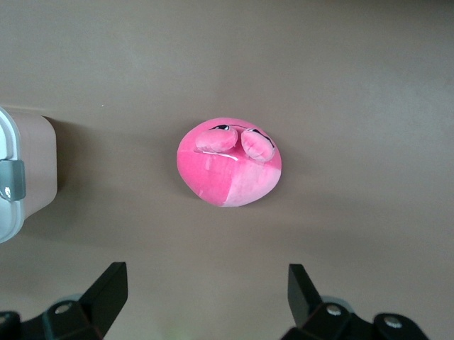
**Question:** Compared with the spot now at the image centre, does the lid slip out of the picture later or earlier when the camera turns left?
**Answer:** later

**Question:** Placing a thin print of this photo face up on a lightbox and looking down, which side would the lid appear on: right or left?
**Answer:** left

